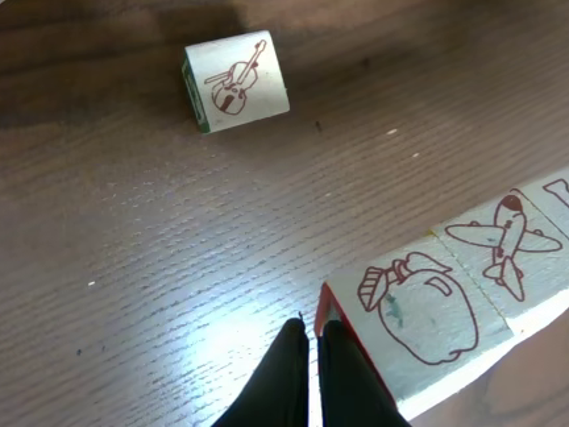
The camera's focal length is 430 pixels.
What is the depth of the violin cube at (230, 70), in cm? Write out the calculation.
True size ≈ 2.9 cm
Edge pixels: (222, 39), (245, 123)
Size in the image = √((245 − 222)² + (123 − 39)²) = 87 px
Distance from the camera = focal length × true size / size in the image = 430 × 2.9 / 87 = 14.3 cm
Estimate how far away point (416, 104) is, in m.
0.21
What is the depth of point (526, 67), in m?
0.23
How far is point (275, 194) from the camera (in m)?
0.19
